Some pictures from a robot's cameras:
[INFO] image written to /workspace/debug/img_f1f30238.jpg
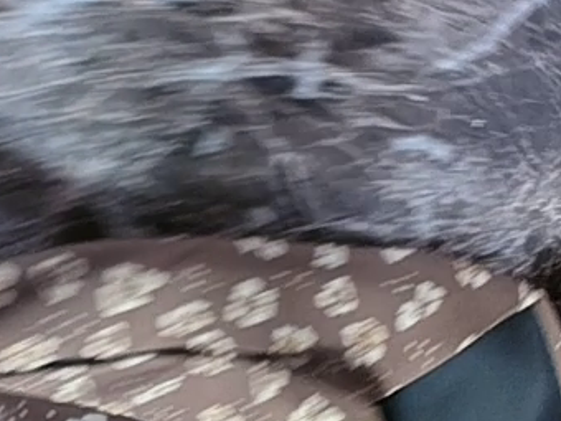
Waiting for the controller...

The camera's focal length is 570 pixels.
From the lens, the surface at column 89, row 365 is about 4 in away.
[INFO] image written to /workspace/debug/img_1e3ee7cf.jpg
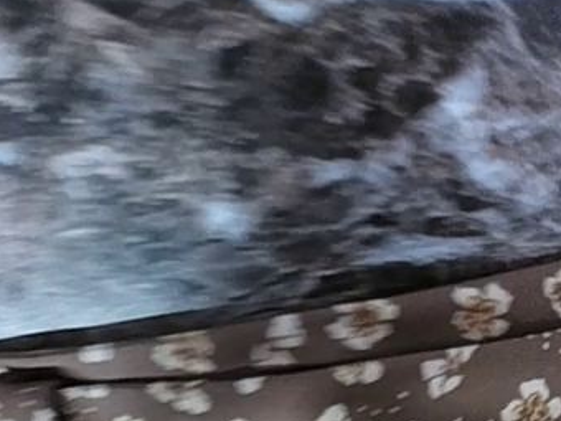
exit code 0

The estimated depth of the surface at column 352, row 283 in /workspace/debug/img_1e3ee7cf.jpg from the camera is 4 in.
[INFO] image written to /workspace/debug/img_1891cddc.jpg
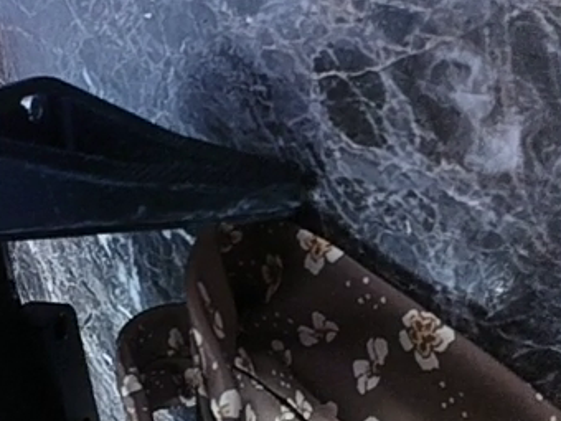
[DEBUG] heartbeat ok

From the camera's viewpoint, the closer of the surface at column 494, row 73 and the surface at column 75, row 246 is the surface at column 494, row 73.
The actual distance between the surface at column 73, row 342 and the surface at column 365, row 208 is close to 4 in.
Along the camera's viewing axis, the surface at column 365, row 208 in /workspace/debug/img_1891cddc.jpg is 4 in out.
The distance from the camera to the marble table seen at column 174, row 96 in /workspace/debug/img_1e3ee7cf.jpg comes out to 3 in.
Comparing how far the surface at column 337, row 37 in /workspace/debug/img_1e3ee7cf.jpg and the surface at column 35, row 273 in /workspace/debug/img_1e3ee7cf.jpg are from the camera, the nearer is the surface at column 337, row 37 in /workspace/debug/img_1e3ee7cf.jpg.
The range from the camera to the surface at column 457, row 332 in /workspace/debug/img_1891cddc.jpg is 4 in.
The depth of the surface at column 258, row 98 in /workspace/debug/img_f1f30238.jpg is 5 in.
